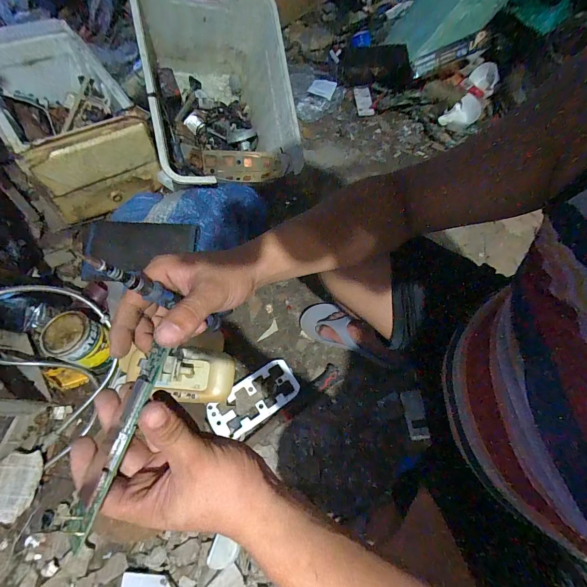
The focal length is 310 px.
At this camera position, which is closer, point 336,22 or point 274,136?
point 274,136

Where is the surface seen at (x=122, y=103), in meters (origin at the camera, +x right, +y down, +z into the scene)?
(-0.434, -0.482, 0.792)

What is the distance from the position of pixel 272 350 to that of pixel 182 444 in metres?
0.603

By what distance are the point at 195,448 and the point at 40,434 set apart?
0.737 m

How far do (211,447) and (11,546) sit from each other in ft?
2.517

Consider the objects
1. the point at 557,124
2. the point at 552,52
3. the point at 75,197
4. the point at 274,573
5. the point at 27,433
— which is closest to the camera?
the point at 274,573

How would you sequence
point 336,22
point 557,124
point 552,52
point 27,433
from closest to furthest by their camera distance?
point 27,433 < point 552,52 < point 557,124 < point 336,22

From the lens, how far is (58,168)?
29.19 inches

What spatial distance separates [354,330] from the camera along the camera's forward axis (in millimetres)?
763

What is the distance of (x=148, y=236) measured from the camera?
0.690 metres

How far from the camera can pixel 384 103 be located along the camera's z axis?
1238mm

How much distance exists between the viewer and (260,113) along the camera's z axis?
34.24 inches

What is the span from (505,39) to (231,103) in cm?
117.9

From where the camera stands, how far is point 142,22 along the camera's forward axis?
2.020 feet

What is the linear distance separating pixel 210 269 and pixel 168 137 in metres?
0.687

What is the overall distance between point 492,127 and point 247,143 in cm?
92.7

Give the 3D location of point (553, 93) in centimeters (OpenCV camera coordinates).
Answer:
(87.3, -67.2, 105.0)

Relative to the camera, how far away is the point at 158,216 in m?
0.694

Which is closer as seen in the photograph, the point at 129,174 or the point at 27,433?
the point at 27,433

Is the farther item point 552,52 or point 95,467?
point 552,52

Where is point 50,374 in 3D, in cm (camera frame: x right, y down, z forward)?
(-58.2, 19.3, 75.0)

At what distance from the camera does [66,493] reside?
2.201 ft

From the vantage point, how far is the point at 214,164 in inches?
31.89
